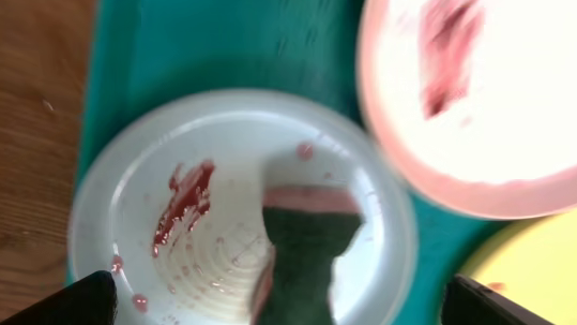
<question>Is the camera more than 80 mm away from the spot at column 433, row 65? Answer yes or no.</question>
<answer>yes</answer>
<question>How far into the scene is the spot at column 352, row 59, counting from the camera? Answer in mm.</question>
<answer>about 182 mm</answer>
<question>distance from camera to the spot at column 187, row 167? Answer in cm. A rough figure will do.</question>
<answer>about 19 cm</answer>
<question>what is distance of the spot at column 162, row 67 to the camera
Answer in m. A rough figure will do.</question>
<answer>about 0.18 m</answer>
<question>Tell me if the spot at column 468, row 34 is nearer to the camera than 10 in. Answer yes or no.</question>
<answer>yes</answer>
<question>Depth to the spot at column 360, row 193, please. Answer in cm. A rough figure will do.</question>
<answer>about 20 cm</answer>
